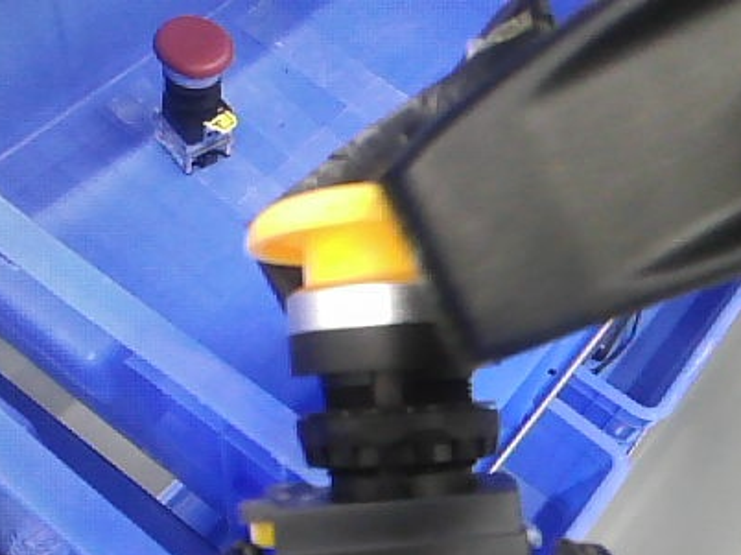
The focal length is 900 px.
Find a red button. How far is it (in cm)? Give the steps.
Location: (192, 45)
Opposite edges: (153, 47), (233, 47)
Size in pixels = 233 − 153 = 80 px
Real size ≈ 3.8 cm
Distance from the camera = focal length × real size / size in pixels = 900 × 3.8 / 80 = 42.8 cm
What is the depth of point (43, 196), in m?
0.48
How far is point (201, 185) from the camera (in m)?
0.51
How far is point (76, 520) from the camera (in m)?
0.25
